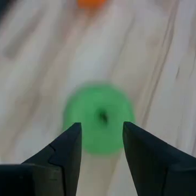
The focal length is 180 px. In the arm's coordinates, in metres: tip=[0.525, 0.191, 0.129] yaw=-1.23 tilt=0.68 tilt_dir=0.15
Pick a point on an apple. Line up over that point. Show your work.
Apple: at (97, 117)
Where the gripper would land: (87, 139)
Gap right in the picture ≈ 0.010 m
Gap up in the picture ≈ 0.021 m
Picture right, in the arm's axes = (cos(yaw), sin(yaw)) = (cos(-1.23), sin(-1.23)) = (0.334, -0.942)
Picture up, in the arm's axes = (-sin(yaw), cos(yaw)) = (0.942, 0.334)
Move = gap right × picture right + gap up × picture up = 0.010 × (0.334, -0.942) + 0.021 × (0.942, 0.334) = (0.023, -0.002) m
Target = tip + move = (0.525, 0.191) + (0.023, -0.002) = (0.548, 0.189) m
Length of the move = √(0.023² + (-0.002)²) = 0.023 m
Lined up to begin with (within 0.02 m)? 0.023 ≥ 0.02, so no
